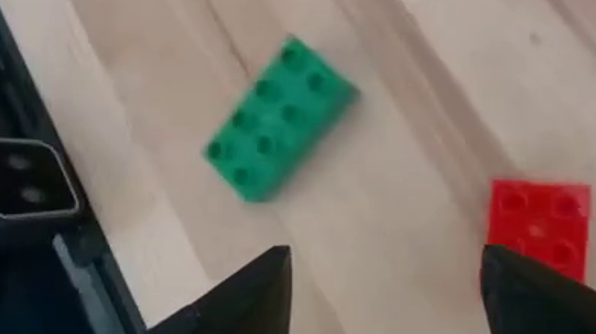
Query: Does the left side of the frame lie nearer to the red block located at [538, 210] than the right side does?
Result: no
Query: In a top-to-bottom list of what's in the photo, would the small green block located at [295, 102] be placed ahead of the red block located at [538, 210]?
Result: yes
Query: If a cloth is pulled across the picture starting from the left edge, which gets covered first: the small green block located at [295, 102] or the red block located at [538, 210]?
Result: the small green block
